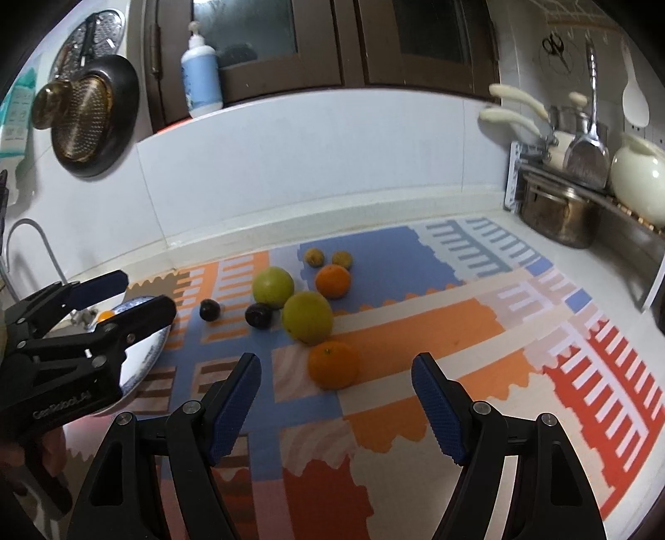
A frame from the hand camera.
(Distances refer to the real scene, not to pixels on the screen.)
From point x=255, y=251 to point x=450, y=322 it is 12.3 in.
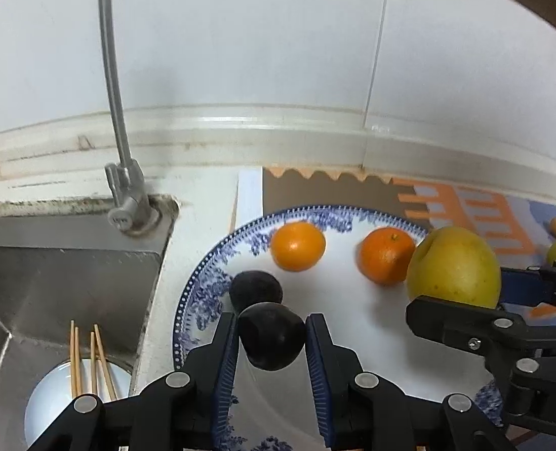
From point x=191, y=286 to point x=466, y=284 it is 5.8 in.
